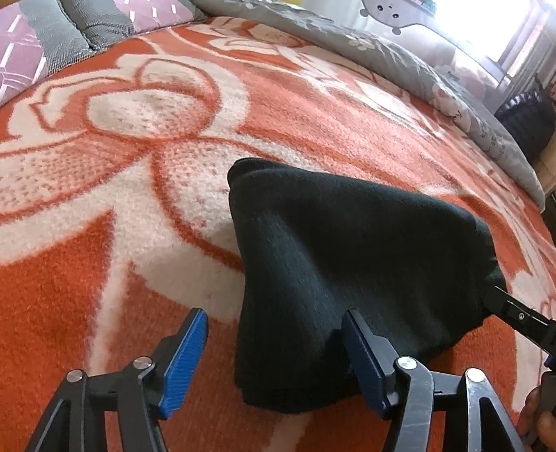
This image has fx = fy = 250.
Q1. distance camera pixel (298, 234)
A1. 14.6 cm

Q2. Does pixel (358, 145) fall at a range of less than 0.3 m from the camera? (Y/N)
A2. N

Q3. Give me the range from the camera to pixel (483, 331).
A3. 21.9 cm

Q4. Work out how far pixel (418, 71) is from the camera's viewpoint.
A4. 70.9 cm

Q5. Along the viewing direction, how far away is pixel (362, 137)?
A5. 39.3 cm

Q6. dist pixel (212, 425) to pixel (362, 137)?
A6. 42.8 cm

